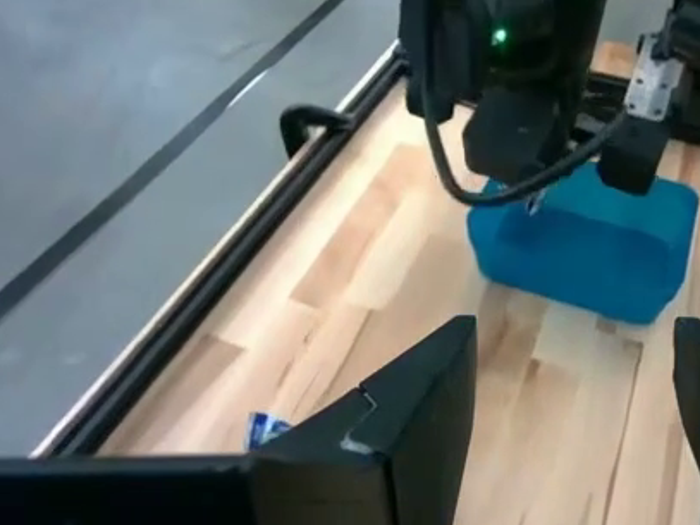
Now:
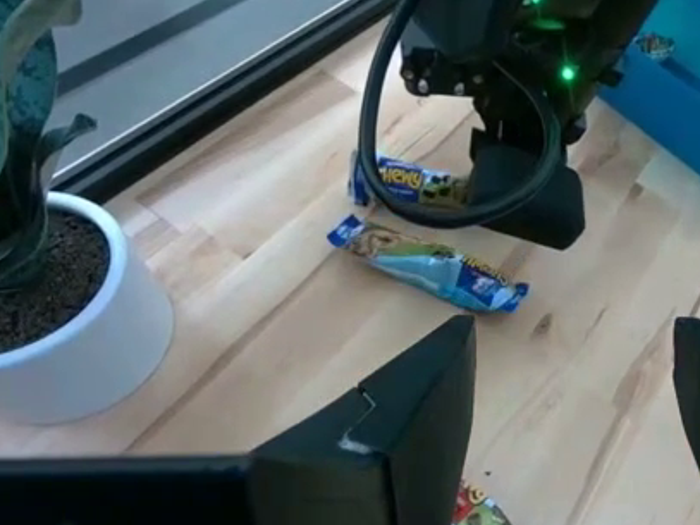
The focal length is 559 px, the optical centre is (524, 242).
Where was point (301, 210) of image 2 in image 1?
hidden
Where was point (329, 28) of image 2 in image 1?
[205, 289]
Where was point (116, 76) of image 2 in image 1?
[47, 288]
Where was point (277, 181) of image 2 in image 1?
hidden
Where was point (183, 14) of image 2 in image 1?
[103, 206]
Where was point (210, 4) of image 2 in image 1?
[129, 188]
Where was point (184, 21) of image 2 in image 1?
[106, 212]
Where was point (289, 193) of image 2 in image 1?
hidden
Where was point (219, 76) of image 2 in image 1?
[102, 384]
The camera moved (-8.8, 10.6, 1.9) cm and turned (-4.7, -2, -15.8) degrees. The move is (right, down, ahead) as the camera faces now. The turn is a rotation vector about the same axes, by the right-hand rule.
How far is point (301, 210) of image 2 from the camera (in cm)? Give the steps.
In image 1: hidden, so can't triangulate
Depth ≈ 38.0 cm
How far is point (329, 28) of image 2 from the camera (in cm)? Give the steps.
In image 1: (205, 289)
Lens distortion: small
Without the rotation = (205, 289) rotated by (4.7, 2, 15.8) degrees = (235, 159)
Shift in y = 159 - 28 = 131 px
Pixels from centre = 159 - 242 = -83 px
Depth = (focal length · move down - pixels from centre · move ahead) / shift = (559 · 10.6 - (-83) · 1.9) / 131 = (5925.4 - (-157.7)) / 131 = 6083.1 / 131 = 46.4 cm
